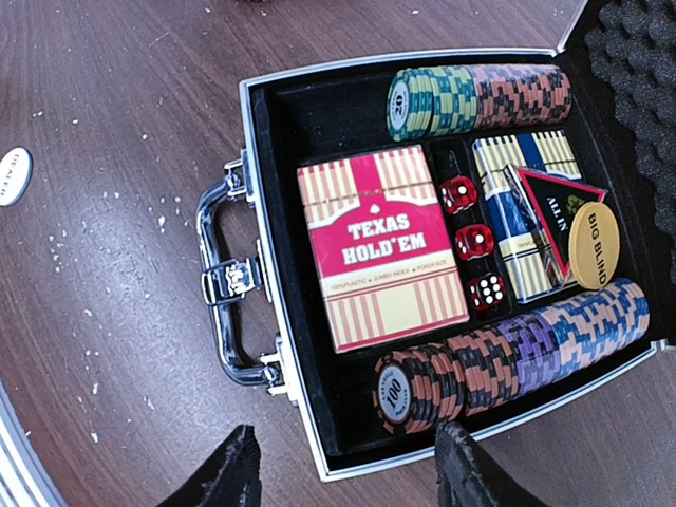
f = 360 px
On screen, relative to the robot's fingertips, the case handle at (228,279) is higher.
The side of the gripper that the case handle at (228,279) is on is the left.
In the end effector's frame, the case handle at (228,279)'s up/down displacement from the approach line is 1.0 centimeters up.
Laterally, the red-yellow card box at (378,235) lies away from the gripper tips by 1.5 centimeters right.
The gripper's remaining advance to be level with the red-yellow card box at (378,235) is 9.4 centimeters.
